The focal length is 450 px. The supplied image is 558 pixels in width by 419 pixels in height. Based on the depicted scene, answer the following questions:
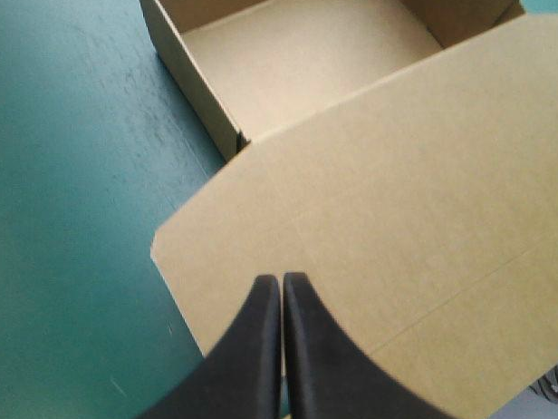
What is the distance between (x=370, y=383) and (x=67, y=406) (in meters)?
0.344

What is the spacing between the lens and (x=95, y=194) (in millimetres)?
403

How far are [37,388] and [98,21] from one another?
1.172 feet

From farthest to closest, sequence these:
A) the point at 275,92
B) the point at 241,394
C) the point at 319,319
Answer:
1. the point at 275,92
2. the point at 319,319
3. the point at 241,394

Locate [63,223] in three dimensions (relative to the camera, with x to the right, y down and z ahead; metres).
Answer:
(-0.186, 0.012, 0.391)

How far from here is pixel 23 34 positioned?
45.9 cm

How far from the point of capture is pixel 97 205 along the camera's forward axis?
40.0cm

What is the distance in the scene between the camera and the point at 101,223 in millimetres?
394

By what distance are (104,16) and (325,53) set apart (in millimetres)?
239

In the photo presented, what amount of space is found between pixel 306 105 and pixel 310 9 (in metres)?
0.128

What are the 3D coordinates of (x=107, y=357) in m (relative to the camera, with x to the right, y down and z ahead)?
(-0.134, 0.115, 0.357)

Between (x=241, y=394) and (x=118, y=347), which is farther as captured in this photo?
(x=118, y=347)

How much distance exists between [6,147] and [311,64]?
305mm

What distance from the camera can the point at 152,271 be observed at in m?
0.383

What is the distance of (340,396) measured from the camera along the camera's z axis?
6.6 centimetres

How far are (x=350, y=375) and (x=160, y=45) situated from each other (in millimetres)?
418

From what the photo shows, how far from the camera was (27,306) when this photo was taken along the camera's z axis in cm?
36.6

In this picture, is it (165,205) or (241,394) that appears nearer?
(241,394)

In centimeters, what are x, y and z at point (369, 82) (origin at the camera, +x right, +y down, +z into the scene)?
(9.5, -13.4, 46.7)

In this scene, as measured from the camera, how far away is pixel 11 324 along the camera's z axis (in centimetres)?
36.0

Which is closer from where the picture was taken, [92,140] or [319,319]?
[319,319]

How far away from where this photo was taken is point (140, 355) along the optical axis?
0.359 metres

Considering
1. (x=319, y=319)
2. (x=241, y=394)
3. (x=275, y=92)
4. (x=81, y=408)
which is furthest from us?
(x=275, y=92)
